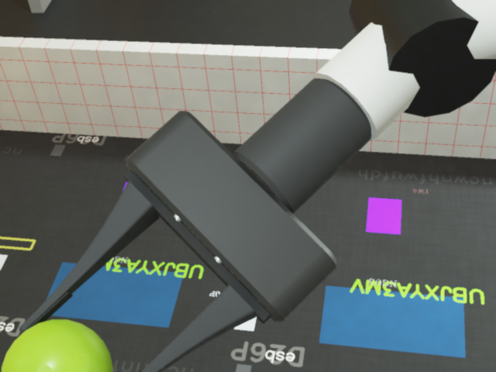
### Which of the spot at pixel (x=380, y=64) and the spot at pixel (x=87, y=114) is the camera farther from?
the spot at pixel (x=87, y=114)

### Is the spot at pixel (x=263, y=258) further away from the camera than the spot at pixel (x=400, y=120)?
nope

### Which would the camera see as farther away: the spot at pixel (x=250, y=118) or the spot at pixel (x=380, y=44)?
the spot at pixel (x=250, y=118)

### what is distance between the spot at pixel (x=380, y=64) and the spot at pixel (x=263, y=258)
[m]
0.133 m

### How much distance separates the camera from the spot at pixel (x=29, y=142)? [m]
1.054 m

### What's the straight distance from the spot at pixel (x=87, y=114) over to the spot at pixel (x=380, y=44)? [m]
0.642 m

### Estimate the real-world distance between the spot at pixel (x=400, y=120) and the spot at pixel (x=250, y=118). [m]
0.188 m

